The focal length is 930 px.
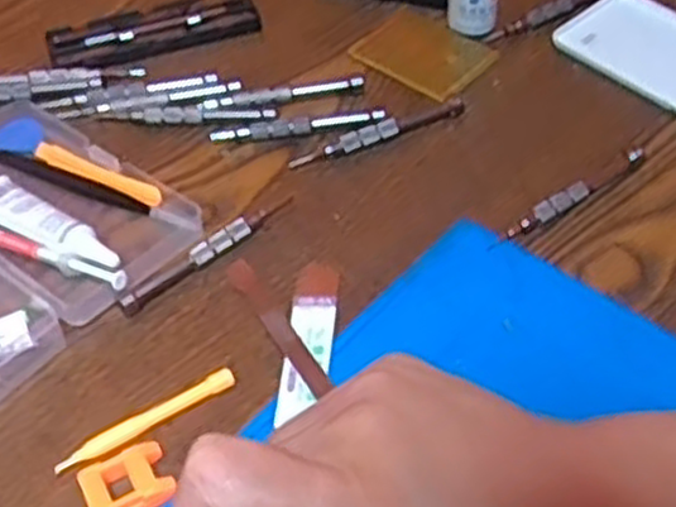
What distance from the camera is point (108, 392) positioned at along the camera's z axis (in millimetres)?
417

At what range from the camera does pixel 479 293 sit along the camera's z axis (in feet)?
1.431

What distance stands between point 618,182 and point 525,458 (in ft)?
0.816

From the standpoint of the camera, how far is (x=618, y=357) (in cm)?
41.6

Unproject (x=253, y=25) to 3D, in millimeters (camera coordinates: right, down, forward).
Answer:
(-53, -142, 589)

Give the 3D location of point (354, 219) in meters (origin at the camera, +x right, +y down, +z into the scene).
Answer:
(0.009, -0.017, 0.480)

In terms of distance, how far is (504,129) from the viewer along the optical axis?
52.0 centimetres

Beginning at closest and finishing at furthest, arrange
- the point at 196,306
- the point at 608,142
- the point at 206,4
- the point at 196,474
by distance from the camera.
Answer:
the point at 196,474
the point at 196,306
the point at 608,142
the point at 206,4

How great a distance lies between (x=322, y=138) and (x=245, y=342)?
13.9cm

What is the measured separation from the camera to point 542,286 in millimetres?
436

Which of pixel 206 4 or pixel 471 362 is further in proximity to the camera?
pixel 206 4

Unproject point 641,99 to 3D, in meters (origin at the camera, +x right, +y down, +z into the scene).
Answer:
(0.173, -0.088, 0.527)

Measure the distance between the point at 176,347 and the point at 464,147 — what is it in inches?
7.68

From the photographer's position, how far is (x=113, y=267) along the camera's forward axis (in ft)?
1.454

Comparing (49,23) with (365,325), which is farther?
(49,23)

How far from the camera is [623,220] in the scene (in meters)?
0.470

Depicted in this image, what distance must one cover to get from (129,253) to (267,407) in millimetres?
123

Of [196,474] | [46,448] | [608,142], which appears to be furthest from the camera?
[608,142]

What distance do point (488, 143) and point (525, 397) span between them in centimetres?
16.2

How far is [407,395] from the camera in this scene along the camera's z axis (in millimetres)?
274

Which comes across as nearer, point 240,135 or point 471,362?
point 471,362

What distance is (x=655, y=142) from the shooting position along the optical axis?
1.640 ft

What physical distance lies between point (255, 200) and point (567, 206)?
16.1 centimetres
